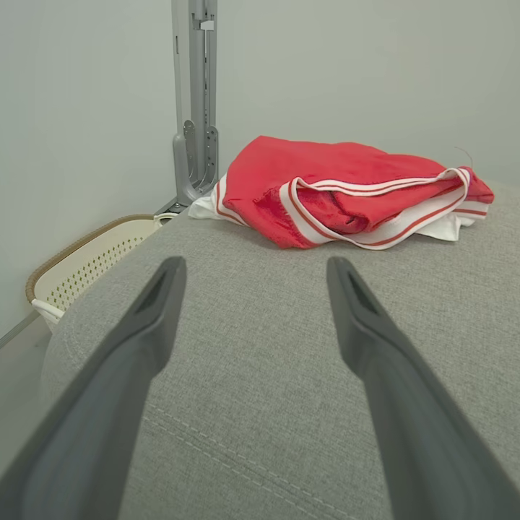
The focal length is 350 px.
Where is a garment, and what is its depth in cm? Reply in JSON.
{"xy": [317, 193], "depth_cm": 31.5}
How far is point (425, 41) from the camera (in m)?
0.675
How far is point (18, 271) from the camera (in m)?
0.560
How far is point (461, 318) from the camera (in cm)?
25.2
